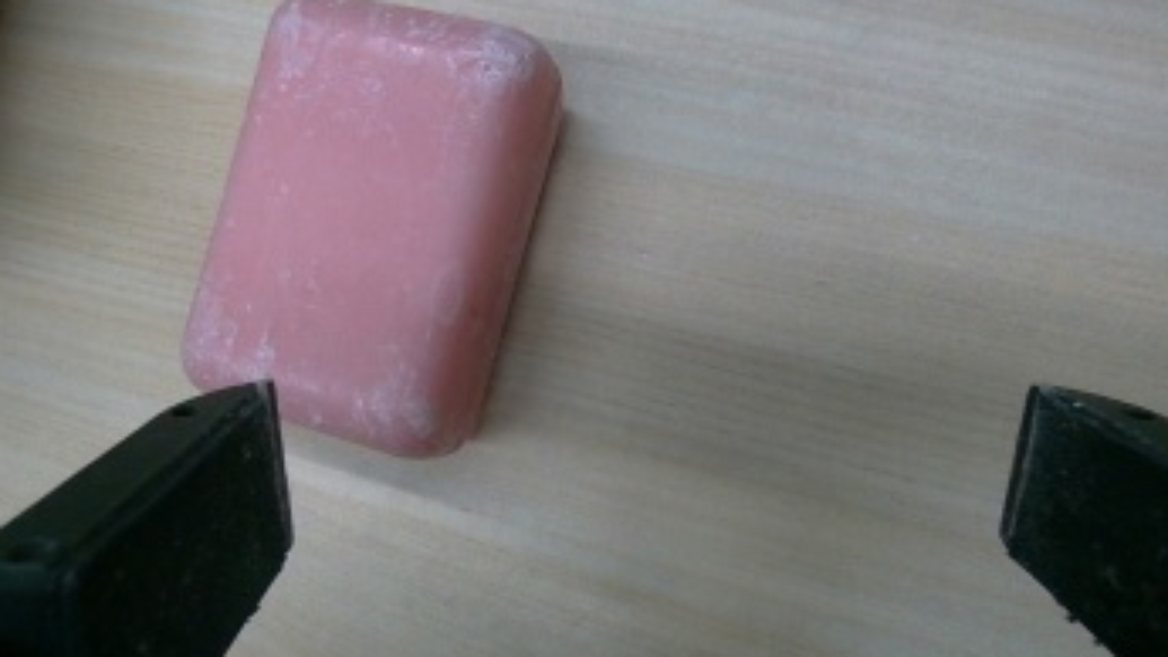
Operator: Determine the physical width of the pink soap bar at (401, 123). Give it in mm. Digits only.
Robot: 55
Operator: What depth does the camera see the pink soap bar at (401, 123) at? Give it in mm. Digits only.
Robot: 125
